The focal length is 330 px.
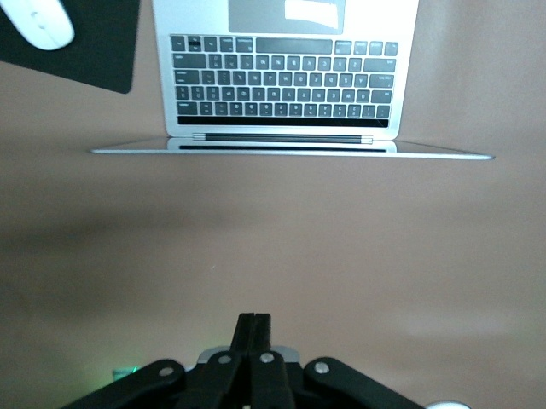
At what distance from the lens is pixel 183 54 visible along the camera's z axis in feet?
1.28

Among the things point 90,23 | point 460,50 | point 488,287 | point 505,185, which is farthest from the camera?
point 488,287

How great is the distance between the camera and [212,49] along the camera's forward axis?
0.39 metres

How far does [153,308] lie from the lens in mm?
537

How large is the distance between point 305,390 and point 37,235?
51.7 cm

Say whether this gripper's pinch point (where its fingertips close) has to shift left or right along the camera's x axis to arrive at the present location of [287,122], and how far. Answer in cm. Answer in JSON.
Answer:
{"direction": "right", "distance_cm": 2.6}

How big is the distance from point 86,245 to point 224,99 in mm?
301

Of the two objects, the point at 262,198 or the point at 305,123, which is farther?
the point at 262,198

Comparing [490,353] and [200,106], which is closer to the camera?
[200,106]

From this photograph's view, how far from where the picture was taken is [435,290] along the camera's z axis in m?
0.54

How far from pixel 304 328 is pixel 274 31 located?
453 millimetres

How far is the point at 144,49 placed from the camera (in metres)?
0.39

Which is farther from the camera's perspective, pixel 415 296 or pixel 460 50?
pixel 415 296

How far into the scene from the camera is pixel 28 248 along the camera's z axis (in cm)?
48.7

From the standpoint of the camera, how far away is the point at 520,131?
446 mm

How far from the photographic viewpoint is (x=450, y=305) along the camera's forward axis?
556mm

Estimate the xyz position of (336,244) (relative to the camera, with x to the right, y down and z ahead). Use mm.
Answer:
(93, 55, 503)

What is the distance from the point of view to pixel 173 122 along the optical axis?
16.62 inches

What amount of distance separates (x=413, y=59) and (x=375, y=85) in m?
0.06

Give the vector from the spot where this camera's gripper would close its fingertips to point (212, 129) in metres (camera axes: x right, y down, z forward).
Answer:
(-0.071, -0.163, 0.262)

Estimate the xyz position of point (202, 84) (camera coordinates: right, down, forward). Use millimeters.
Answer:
(-90, -152, 405)

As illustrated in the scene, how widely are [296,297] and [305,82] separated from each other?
0.33 metres

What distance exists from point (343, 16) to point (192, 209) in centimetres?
31.3

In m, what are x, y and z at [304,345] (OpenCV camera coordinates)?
(0.051, 0.241, 0.578)

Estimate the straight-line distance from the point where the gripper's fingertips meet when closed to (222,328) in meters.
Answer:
0.42

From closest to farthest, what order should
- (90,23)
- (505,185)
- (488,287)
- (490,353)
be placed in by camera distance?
1. (90,23)
2. (505,185)
3. (488,287)
4. (490,353)

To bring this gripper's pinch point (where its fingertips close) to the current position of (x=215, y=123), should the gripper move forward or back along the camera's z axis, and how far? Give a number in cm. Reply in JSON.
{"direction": "forward", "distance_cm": 25.9}
